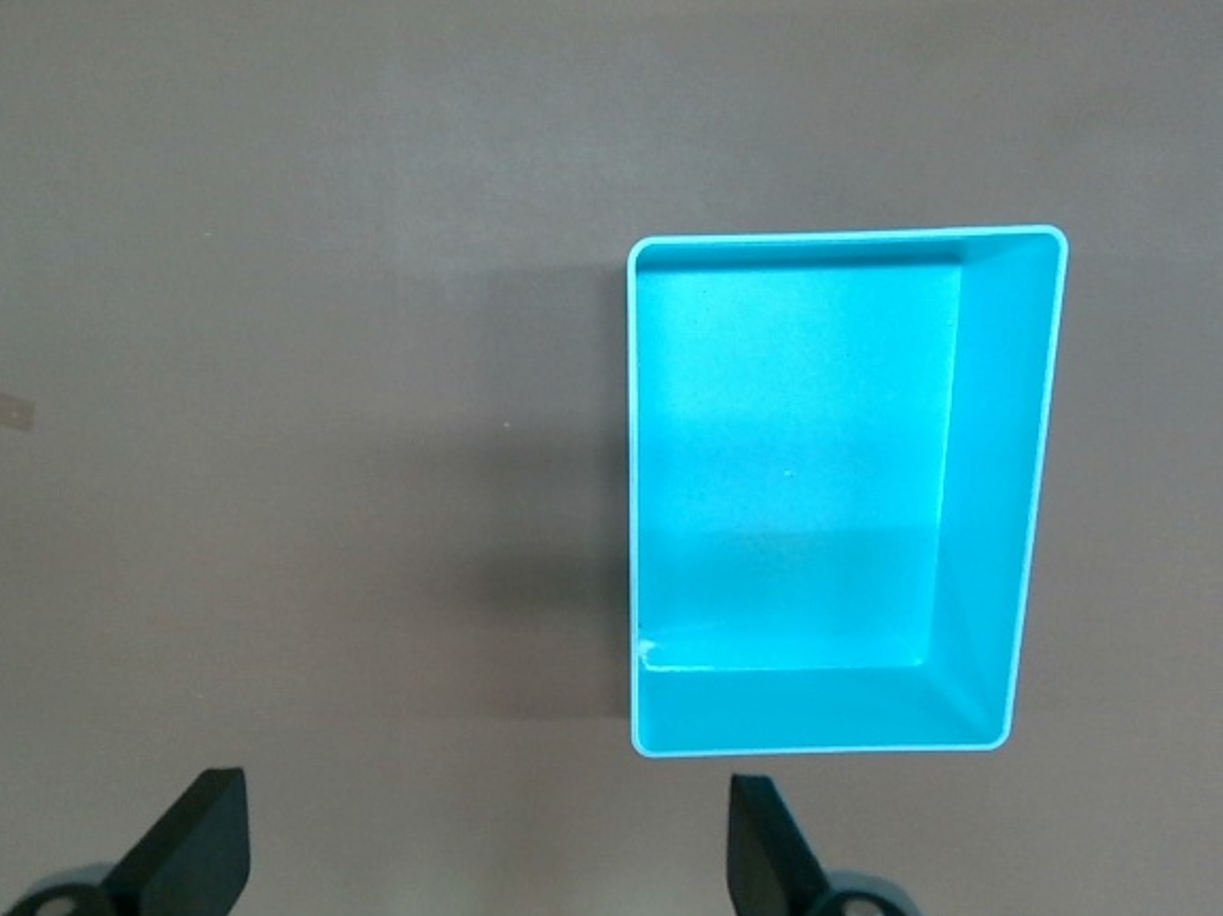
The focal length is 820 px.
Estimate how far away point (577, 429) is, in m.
0.578
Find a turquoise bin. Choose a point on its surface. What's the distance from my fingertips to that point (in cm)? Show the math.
Where the fingertips would meet: at (496, 796), depth ≈ 16.4 cm
Turquoise bin: at (838, 389), depth ≈ 56.5 cm
Forward = object depth − fingertip depth = 56.5 − 16.4 = 40.1 cm
Right of the fingertips ≈ 21.0 cm
Down from the fingertips ≈ -13.5 cm
Distance = √(forward² + right² + down²) = √(40.1² + 21.0² + (-13.5)²) = 47.2 cm
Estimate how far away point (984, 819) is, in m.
0.645
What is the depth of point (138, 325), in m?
0.566
